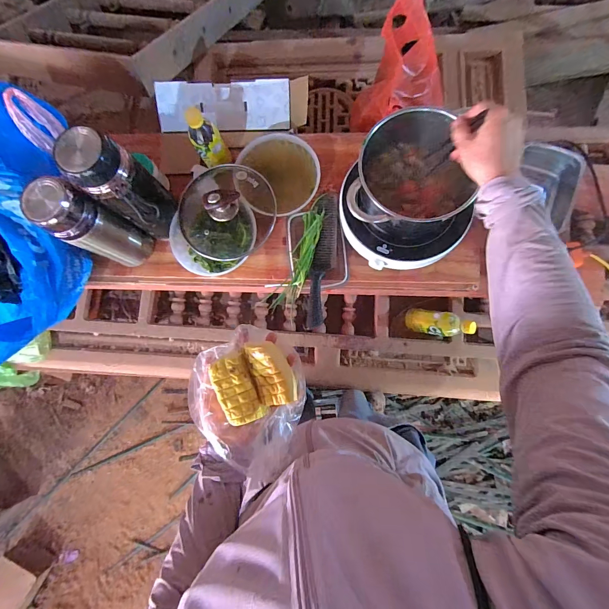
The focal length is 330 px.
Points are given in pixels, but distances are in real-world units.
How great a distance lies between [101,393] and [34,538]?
0.64 m

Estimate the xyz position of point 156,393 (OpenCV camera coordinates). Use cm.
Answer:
(-64.7, 38.8, 143.6)

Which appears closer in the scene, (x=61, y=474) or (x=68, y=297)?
(x=68, y=297)

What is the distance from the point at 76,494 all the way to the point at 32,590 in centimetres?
35.7

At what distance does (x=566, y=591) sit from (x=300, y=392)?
1.047 feet

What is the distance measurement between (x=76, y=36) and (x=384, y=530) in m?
1.65

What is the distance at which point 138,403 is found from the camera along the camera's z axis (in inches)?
56.53

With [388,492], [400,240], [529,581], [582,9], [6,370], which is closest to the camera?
[529,581]

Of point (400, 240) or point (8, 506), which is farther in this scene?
point (8, 506)

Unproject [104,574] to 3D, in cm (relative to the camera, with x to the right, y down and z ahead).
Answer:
(-81.4, 109.8, 133.7)

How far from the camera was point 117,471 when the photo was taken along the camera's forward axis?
1.40 m

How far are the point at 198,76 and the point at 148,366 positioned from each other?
926 millimetres

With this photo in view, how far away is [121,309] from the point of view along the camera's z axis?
100.6 cm

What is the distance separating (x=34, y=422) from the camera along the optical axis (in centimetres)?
146.6

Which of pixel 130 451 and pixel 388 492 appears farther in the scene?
pixel 130 451

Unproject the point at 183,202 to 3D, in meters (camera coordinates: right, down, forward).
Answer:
(-0.250, -0.210, 0.679)

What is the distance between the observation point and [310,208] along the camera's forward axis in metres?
0.70

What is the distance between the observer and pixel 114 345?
3.163 feet

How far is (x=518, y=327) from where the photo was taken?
0.35 meters

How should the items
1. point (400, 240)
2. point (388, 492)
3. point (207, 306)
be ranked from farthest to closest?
point (207, 306)
point (400, 240)
point (388, 492)

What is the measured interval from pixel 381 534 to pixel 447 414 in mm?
1173

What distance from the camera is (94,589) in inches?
52.40

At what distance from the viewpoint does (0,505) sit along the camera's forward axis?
52.34 inches
